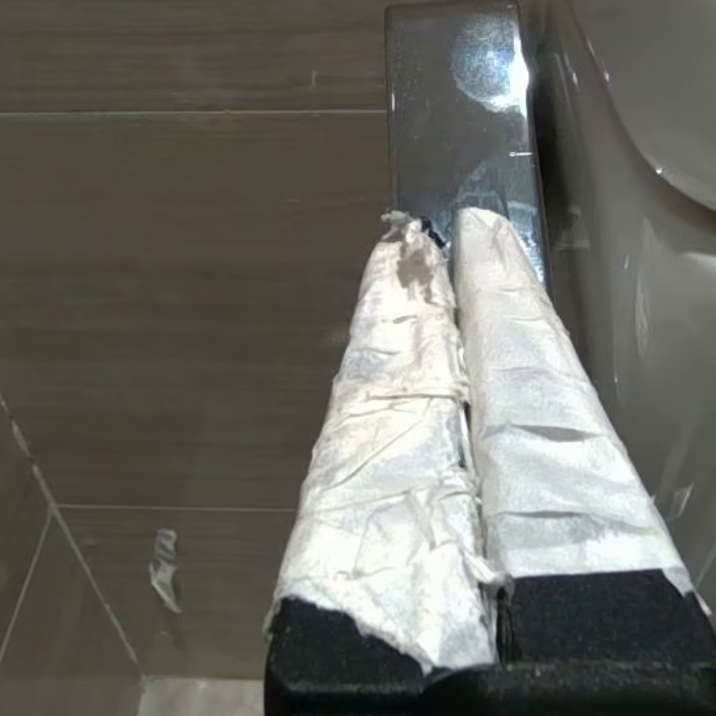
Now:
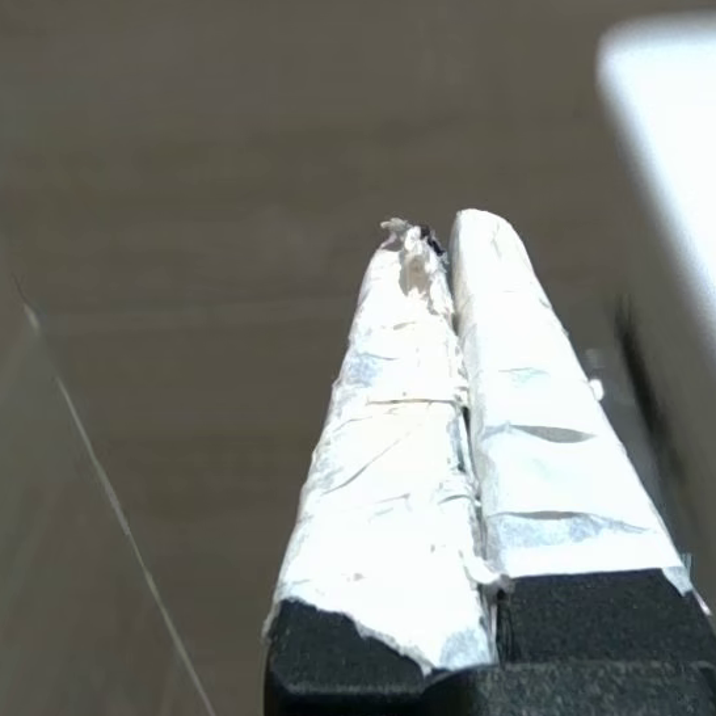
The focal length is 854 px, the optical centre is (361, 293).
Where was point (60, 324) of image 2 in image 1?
out of view
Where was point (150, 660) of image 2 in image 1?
out of view
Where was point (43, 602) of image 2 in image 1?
out of view
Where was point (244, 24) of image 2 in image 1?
out of view
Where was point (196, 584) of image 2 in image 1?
[29, 327]
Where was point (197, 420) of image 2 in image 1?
[2, 105]
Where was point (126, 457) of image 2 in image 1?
out of view
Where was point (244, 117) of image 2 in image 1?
out of view
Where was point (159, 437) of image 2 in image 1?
out of view
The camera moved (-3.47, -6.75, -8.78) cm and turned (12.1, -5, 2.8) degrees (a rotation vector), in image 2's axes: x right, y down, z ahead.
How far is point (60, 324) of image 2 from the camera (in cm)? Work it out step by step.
Match in image 1: out of view, so can't triangulate
Depth by eye: about 44.8 cm
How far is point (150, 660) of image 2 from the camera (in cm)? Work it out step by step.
Match in image 1: out of view, so can't triangulate
Depth by eye: about 60.3 cm
